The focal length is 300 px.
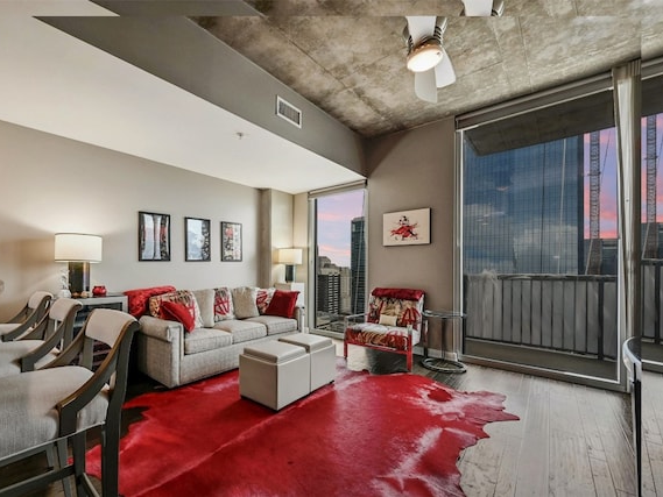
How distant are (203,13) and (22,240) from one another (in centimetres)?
273

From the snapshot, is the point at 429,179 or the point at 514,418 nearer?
the point at 514,418

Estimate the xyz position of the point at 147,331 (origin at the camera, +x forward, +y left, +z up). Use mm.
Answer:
(2997, 1862, -836)

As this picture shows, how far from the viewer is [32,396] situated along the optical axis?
1.04 m

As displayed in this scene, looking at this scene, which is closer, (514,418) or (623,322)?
(514,418)

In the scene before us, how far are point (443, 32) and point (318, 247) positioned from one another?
12.2 feet

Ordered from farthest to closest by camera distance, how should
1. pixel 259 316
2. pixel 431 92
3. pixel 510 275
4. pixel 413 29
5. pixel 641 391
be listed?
pixel 259 316, pixel 510 275, pixel 431 92, pixel 413 29, pixel 641 391

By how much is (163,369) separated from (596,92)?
490cm

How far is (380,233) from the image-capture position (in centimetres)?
447

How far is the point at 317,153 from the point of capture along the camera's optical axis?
356cm

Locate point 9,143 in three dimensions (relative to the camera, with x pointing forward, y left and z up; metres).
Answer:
(2.69, 2.95, 0.96)

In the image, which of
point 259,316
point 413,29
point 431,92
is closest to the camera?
point 413,29

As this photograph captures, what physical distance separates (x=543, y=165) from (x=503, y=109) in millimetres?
785

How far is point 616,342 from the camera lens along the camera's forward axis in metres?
2.91

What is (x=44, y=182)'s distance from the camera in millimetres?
2907

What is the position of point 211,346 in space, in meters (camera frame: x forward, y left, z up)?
(3.07, 1.24, -1.01)

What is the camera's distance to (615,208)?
2826mm

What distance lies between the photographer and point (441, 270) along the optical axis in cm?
385

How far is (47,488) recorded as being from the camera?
1.53m

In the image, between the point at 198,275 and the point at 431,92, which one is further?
the point at 198,275

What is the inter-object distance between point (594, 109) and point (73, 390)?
446 cm

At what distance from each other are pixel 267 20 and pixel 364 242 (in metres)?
3.10

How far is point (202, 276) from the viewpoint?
4248mm
